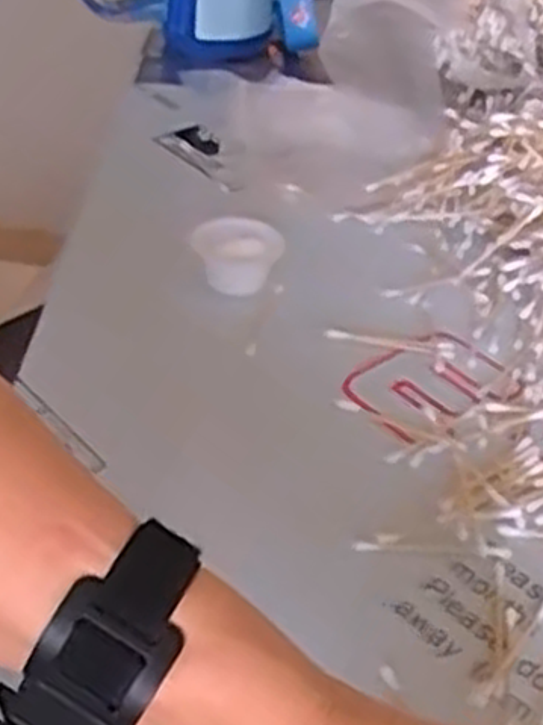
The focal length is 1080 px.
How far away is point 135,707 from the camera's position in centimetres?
30.5

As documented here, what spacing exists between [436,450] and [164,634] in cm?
28.3

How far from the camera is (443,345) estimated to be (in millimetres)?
622

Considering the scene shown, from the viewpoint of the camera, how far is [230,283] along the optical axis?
647 mm

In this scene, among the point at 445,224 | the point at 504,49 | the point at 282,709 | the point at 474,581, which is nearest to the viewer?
the point at 282,709

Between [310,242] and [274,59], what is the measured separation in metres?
0.287

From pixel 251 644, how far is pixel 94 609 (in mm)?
45

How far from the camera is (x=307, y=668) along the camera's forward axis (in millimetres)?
307

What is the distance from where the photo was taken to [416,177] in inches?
29.54

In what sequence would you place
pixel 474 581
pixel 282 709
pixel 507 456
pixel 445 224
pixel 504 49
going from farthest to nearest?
pixel 504 49, pixel 445 224, pixel 507 456, pixel 474 581, pixel 282 709

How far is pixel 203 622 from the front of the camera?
30.2 cm

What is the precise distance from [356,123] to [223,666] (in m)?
0.588

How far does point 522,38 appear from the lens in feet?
2.660

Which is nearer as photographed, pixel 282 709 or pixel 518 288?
pixel 282 709

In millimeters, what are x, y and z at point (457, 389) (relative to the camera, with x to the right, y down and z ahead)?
(103, 15, 598)

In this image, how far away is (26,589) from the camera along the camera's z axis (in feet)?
0.982

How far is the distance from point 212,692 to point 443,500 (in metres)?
0.242

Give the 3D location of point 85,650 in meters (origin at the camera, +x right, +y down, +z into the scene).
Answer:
(-0.051, 0.079, 0.296)

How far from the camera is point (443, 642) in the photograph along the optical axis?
1.526ft

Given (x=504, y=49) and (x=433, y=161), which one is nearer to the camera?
(x=433, y=161)

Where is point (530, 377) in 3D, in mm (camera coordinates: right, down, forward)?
(145, 8, 605)

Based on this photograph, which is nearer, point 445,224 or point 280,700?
point 280,700

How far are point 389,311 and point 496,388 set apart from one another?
87 mm
